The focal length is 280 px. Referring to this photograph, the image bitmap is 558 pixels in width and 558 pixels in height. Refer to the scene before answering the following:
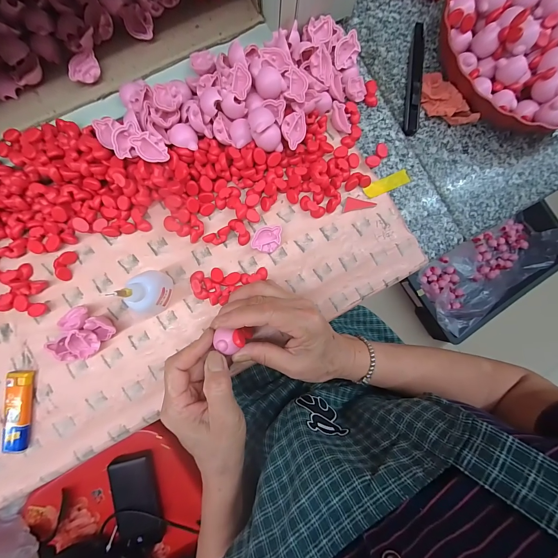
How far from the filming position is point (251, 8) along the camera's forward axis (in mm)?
337

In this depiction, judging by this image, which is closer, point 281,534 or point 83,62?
point 281,534

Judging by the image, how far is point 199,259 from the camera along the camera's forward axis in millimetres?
318

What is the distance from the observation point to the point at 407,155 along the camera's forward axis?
13.91 inches

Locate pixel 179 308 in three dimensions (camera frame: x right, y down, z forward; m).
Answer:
(-0.111, 0.033, 0.315)

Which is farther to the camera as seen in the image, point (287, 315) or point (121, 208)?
point (121, 208)

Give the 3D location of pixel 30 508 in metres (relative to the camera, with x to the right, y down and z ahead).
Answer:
(-0.456, 0.420, 0.518)

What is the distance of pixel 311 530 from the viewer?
0.20 meters

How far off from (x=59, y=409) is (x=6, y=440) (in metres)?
0.05

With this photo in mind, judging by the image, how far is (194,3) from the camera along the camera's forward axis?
324mm

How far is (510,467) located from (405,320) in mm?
1021

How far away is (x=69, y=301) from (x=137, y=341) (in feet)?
0.28

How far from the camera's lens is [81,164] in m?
0.29

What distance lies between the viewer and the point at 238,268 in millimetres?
321

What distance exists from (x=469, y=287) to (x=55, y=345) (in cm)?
127.6

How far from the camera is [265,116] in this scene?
0.28 m

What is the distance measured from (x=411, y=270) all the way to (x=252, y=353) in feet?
0.70

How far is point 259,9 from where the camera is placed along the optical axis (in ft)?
1.08

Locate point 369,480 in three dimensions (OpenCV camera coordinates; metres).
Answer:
(0.062, 0.139, 0.194)

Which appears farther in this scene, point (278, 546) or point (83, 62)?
point (83, 62)

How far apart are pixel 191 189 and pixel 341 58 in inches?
9.26
